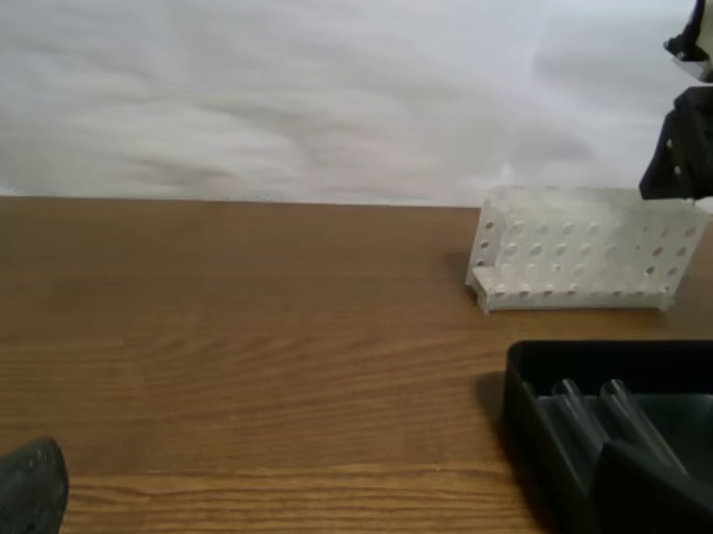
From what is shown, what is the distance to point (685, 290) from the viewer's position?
537 millimetres

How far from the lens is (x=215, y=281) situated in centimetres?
47.2

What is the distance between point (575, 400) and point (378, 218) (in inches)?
12.30

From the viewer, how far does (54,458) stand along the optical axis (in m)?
0.09

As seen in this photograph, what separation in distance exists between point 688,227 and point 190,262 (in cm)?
43.3

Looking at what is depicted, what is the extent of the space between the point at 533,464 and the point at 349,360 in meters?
0.14

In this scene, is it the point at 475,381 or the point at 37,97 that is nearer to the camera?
the point at 475,381

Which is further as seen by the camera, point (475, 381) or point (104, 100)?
point (104, 100)

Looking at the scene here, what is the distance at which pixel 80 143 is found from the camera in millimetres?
570

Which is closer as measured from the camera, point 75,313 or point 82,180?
point 75,313

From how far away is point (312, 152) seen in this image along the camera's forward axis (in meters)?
0.61

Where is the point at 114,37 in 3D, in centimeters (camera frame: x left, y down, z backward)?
(24.1, -22.9, -52.3)

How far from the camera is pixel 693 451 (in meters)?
0.35

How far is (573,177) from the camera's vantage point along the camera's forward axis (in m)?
0.67

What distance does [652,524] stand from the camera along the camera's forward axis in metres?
0.08

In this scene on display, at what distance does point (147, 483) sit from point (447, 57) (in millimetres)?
494

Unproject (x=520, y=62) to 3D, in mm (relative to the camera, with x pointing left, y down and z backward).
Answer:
(-175, -220, -592)
